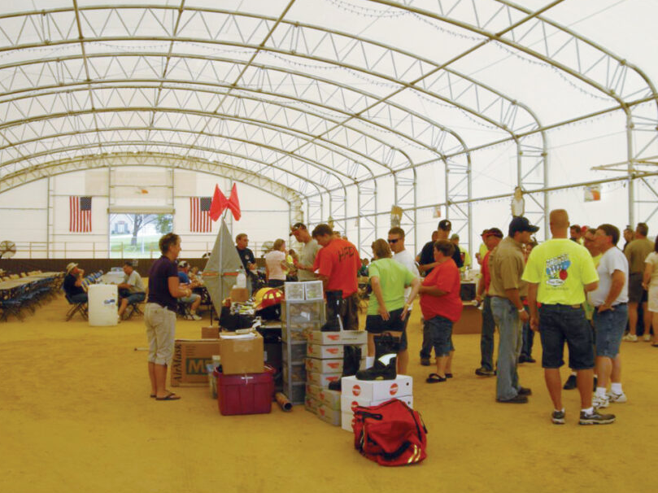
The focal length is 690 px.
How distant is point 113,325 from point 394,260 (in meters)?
7.84

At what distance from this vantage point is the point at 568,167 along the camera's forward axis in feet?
53.5

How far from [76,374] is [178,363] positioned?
1392 mm

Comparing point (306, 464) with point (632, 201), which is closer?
point (306, 464)

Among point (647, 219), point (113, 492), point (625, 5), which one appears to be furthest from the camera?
point (647, 219)

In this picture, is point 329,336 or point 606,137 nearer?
point 329,336

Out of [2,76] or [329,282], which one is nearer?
[329,282]

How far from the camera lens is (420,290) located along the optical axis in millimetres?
6501

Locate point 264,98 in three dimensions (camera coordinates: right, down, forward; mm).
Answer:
(-2008, -4627, 21507)

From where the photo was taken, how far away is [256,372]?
5623mm

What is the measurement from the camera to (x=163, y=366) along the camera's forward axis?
6.10 metres

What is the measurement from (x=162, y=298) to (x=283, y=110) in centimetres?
1795

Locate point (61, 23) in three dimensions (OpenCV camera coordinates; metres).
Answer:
(-5.83, -4.85, 15.09)

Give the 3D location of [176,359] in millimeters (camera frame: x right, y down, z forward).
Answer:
(-1522, 1122, 6919)

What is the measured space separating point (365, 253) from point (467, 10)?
16.5m

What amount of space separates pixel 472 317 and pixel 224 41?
887 centimetres

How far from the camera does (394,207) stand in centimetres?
2085

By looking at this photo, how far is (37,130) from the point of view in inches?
1026

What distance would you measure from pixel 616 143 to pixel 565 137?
1753 mm

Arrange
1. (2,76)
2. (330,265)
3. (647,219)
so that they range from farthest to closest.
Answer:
(2,76), (647,219), (330,265)

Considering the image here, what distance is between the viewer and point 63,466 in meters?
4.22

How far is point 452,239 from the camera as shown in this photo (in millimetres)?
8235

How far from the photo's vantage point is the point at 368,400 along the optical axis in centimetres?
471
